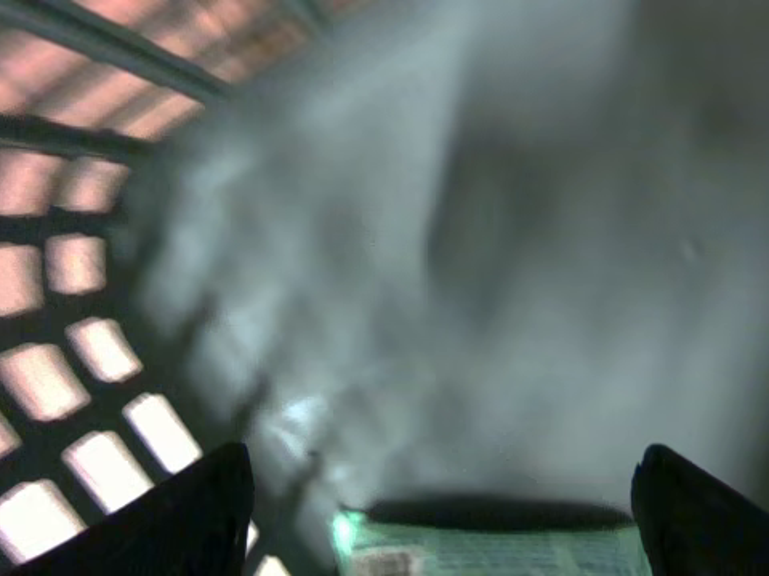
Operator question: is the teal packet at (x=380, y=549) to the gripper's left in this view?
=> yes
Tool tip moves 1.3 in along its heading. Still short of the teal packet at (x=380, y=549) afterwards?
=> yes
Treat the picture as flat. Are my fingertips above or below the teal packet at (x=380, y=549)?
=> above
